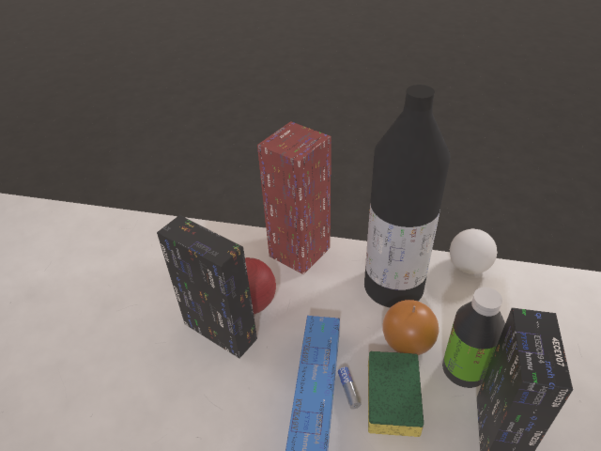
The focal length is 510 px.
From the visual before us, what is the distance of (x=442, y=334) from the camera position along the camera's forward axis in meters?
0.677

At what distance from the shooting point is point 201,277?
58.6cm

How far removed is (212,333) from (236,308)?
0.269ft

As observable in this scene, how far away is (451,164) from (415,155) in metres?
1.658

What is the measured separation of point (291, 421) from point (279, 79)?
2426 millimetres

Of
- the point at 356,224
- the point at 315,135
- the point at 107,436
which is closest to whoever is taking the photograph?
the point at 107,436

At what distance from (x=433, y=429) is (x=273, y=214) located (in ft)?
1.137

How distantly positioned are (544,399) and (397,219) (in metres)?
0.248

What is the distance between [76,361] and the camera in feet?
2.186

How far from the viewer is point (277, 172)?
664 millimetres

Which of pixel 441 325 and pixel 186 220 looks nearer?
pixel 186 220

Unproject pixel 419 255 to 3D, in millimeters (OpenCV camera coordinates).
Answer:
(152, 38, 645)

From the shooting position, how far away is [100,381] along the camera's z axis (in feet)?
2.111

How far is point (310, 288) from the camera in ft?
2.443

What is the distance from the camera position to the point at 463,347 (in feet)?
1.883

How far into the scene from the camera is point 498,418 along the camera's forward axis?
498 millimetres

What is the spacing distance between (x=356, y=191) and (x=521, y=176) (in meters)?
0.683

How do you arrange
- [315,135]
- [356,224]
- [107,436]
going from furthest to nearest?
[356,224]
[315,135]
[107,436]

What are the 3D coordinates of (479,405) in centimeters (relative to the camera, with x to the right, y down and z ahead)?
(20.9, 21.0, 58.7)

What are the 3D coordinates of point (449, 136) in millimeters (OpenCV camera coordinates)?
(675, -402, 2280)

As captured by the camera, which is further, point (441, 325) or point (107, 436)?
point (441, 325)

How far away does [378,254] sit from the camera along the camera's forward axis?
659 millimetres
